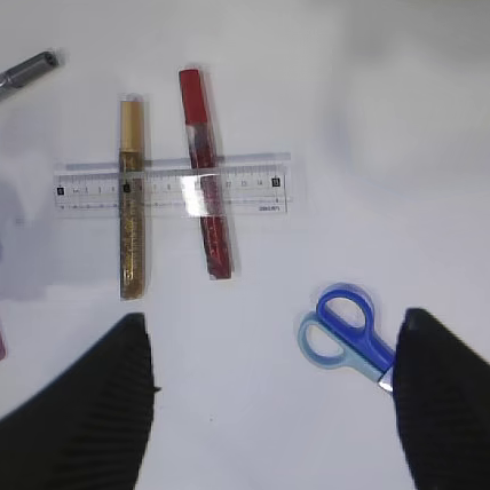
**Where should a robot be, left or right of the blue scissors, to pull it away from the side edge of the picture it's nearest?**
left

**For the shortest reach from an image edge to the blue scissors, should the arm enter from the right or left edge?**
right

